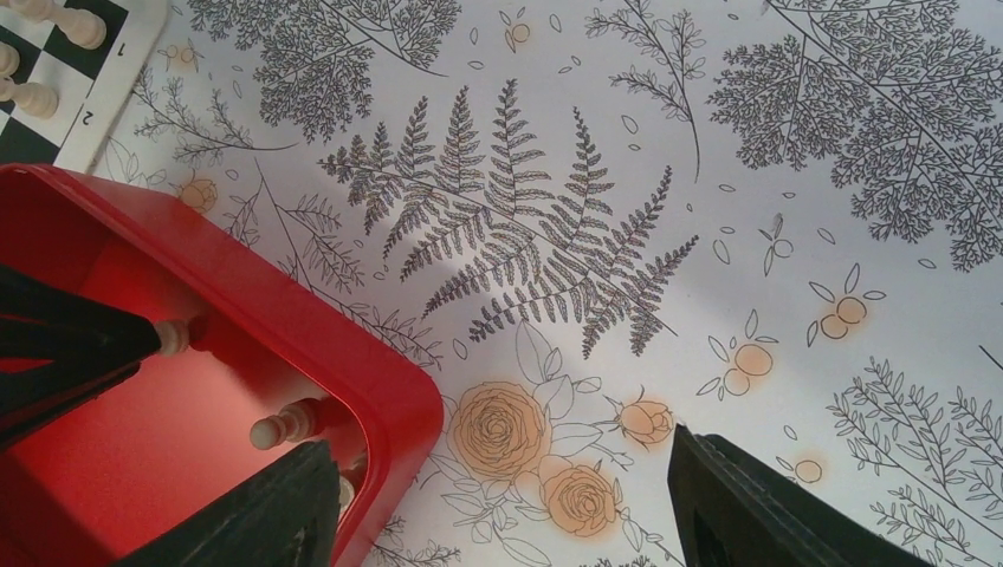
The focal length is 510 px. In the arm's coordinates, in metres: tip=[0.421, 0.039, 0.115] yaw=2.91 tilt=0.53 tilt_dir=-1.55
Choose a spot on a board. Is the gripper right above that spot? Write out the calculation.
Board: at (89, 76)
Spot straight below the gripper: (557, 393)
Gap right in the image ~ -0.226 m
Gap up in the image ~ 0.150 m
Image right, in the arm's axes = (cos(yaw), sin(yaw)) = (cos(2.91), sin(2.91)) = (-0.973, 0.230)
Image up, in the arm's axes = (-sin(yaw), cos(yaw)) = (-0.230, -0.973)
Move = gap right * image right + gap up * image up = -0.226 * (-0.973, 0.230) + 0.150 * (-0.230, -0.973) = (0.185, -0.198) m
Goal = tip + move = (0.421, 0.039) + (0.185, -0.198) = (0.606, -0.159) m
Length of the move = sqrt(0.185**2 + (-0.198)**2) = 0.271 m
Lined up (within 0.02 m)? 0.271 >= 0.02, so no
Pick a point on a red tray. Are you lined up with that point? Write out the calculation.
Red tray: at (148, 451)
Spot straight below the gripper: (557, 393)
Gap right in the image ~ -0.188 m
Gap up in the image ~ -0.030 m
Image right, in the arm's axes = (cos(yaw), sin(yaw)) = (cos(2.91), sin(2.91)) = (-0.973, 0.230)
Image up, in the arm's axes = (-sin(yaw), cos(yaw)) = (-0.230, -0.973)
Move = gap right * image right + gap up * image up = -0.188 * (-0.973, 0.230) + (-0.030) * (-0.230, -0.973) = (0.190, -0.014) m
Goal = tip + move = (0.421, 0.039) + (0.190, -0.014) = (0.611, 0.025) m
Length of the move = sqrt(0.190**2 + (-0.014)**2) = 0.191 m
Lined up (within 0.02 m)? 0.191 >= 0.02, so no
